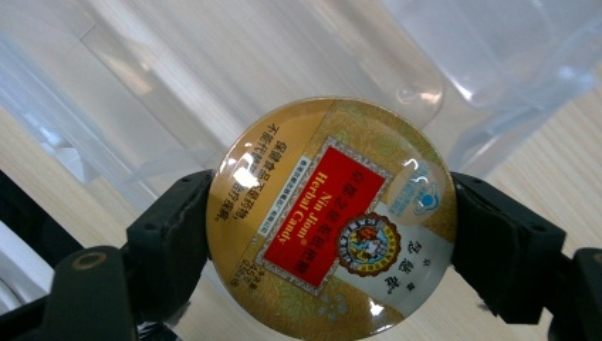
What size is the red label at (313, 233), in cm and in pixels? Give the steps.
Actual span ~ 3.1 cm
Opposite edges: (290, 273), (357, 162)
Span in pixels = sqrt((357 - 290)**2 + (273 - 162)**2) = 130 px
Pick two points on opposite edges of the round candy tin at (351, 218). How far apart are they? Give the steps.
Actual span ~ 6.0 cm
Opposite edges: (208, 218), (456, 218)
Span in pixels = 456 - 208 = 248 px
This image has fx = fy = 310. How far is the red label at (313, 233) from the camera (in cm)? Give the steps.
Depth = focal length * actual span / span in pixels = 310 * 3.1 / 130 = 7.4 cm
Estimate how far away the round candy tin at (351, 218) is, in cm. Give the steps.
Depth = focal length * actual span / span in pixels = 310 * 6.0 / 248 = 7.5 cm
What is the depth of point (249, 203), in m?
0.072
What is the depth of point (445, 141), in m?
0.230
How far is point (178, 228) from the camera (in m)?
0.066
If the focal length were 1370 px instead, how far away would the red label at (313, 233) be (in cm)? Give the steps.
Depth = focal length * actual span / span in pixels = 1370 * 3.1 / 130 = 32.7 cm
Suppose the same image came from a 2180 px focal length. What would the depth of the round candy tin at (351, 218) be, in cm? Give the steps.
Depth = focal length * actual span / span in pixels = 2180 * 6.0 / 248 = 52.7 cm
